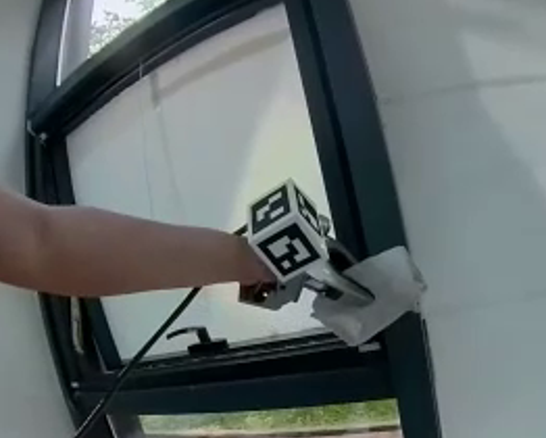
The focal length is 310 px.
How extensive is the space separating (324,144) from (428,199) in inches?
7.65

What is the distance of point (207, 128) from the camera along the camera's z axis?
749 millimetres

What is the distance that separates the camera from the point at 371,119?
1.577 ft

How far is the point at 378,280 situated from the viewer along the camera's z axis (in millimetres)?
396

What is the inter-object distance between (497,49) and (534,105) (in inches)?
4.91

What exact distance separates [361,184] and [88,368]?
0.840 meters

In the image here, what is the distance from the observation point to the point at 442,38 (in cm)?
52.4

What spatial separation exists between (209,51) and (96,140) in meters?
0.394

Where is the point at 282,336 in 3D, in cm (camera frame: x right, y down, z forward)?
(1.3, 24.1, 62.6)

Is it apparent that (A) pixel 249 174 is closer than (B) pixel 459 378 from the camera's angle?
No

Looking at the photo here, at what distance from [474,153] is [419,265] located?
21.7 centimetres

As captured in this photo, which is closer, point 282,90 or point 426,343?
point 426,343

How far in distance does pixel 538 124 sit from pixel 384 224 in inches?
13.51

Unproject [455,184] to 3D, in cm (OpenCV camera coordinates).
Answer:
(29.8, -7.3, 48.6)

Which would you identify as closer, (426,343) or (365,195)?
(426,343)

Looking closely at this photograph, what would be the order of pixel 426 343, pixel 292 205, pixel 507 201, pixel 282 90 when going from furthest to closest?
pixel 282 90 → pixel 507 201 → pixel 426 343 → pixel 292 205

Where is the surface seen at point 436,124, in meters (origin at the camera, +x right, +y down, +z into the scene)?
(0.270, -0.177, 0.512)

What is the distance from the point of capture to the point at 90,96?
0.838 meters

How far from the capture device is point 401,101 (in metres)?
0.540

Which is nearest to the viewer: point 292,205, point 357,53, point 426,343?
point 292,205

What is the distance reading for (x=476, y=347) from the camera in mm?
432

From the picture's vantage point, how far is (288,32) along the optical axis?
0.694 metres

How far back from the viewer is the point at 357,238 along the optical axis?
0.474 meters
